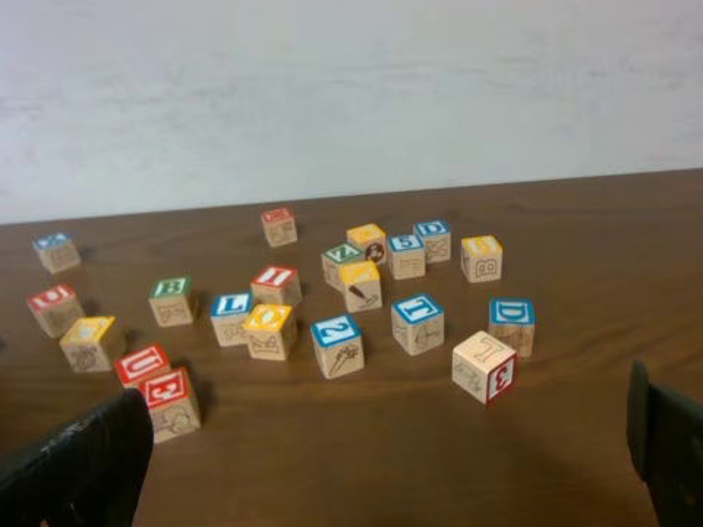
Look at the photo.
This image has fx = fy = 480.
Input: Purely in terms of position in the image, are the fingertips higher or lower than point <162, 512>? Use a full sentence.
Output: The fingertips are higher in the image.
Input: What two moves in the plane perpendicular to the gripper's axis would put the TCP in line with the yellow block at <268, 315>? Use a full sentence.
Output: Aligning the claw with the yellow block at <268, 315> in the gripper's own frame takes 8.9 centimetres left and 11.2 centimetres down.
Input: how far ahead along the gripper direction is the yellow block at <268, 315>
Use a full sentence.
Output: The forward offset of the yellow block at <268, 315> from the gripper's fingertips along the tool axis is 23.3 centimetres.
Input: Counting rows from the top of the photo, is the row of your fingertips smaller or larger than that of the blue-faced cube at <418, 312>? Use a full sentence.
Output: The row number is larger for the fingertips.
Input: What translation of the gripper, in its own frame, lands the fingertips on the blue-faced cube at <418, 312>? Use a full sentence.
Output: The fingertips will meet the blue-faced cube at <418, 312> after a gripper-frame move of 2.2 centimetres right, 10.8 centimetres down and 23.1 centimetres forward.
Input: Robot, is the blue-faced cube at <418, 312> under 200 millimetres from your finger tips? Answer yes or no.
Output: No.
